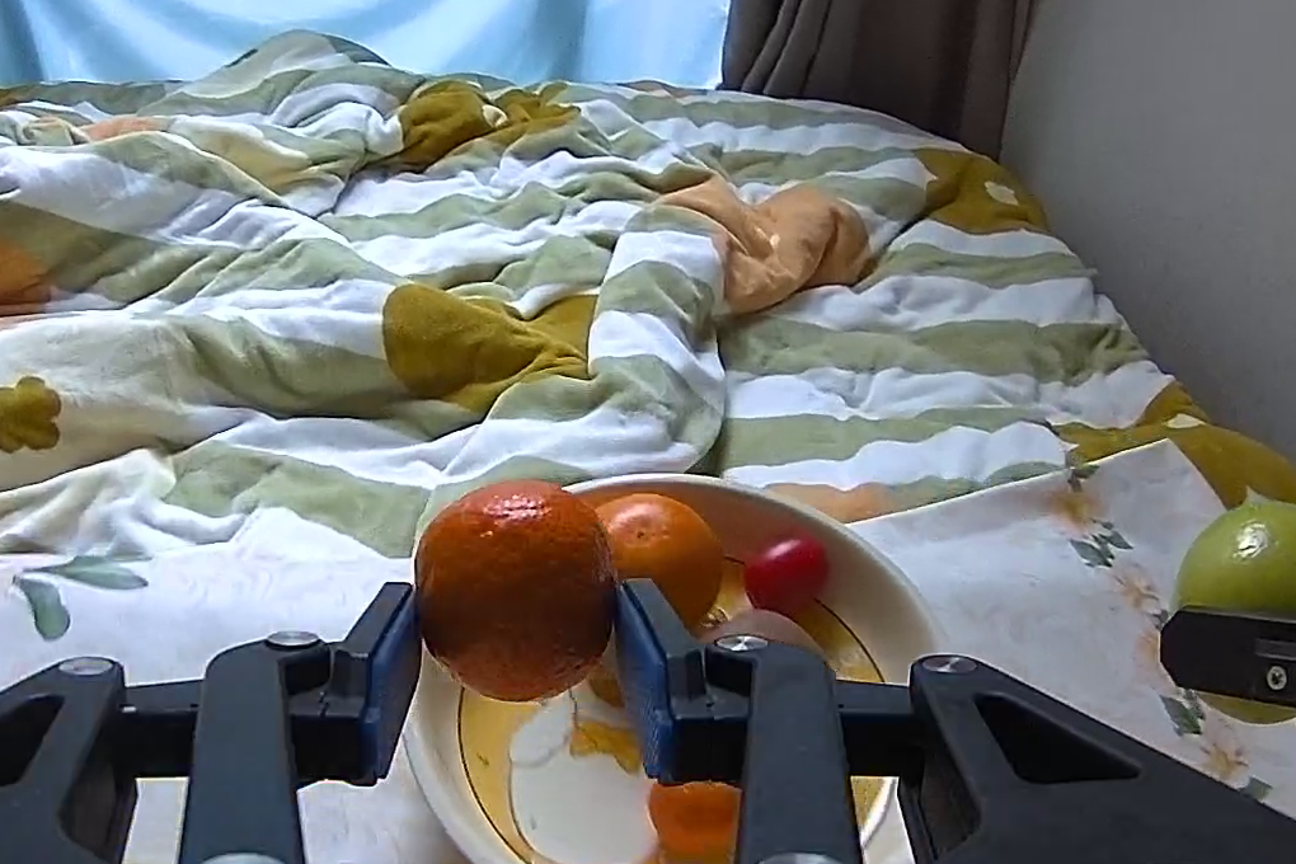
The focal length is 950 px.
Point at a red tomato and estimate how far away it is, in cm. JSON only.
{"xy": [792, 567], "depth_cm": 35.0}
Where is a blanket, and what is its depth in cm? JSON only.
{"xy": [313, 291], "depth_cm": 78.9}
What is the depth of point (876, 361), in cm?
82.6
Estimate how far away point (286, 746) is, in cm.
8.3
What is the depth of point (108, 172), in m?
0.84
